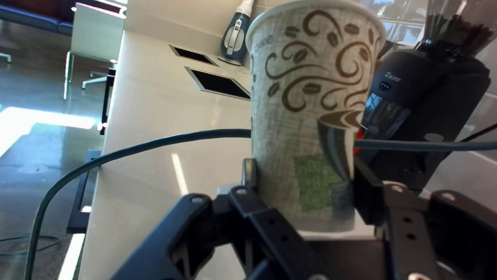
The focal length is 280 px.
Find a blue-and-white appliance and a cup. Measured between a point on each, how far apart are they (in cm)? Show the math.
Blue-and-white appliance: pixel (235, 39), depth ≈ 144.2 cm
Cup: pixel (307, 117), depth ≈ 13.5 cm
Difference across the image ≈ 51.7 cm
Depth difference = 144.2 - 13.5 = 130.7 cm
Distance = √(difference across the image² + depth difference²) = √(51.7² + 130.7²) = 140.6 cm
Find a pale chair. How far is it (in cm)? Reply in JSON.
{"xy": [94, 31], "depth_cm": 260.3}
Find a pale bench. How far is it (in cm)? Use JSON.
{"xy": [163, 109], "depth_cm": 53.5}
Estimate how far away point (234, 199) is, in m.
0.118
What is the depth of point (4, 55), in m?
3.117
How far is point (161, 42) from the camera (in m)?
1.353
